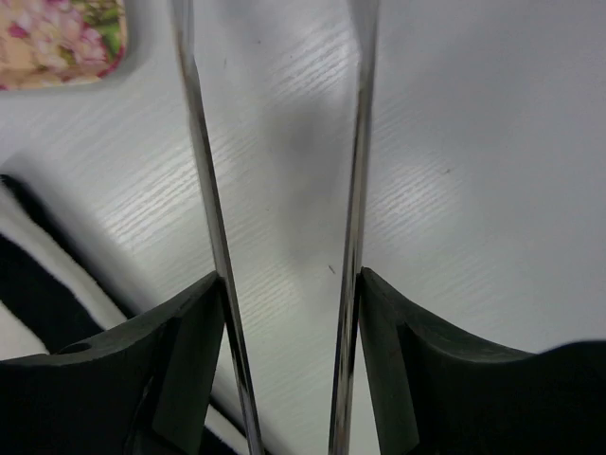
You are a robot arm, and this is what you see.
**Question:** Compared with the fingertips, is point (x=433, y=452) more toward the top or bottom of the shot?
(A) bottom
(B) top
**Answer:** (A)

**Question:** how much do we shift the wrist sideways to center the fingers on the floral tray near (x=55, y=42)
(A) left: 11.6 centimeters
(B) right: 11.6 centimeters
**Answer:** (A)

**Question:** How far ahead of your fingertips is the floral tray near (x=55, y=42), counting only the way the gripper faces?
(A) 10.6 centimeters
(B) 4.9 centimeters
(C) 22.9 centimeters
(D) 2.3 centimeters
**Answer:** (A)

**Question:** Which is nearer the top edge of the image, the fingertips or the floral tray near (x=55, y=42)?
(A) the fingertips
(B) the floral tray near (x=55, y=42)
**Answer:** (B)

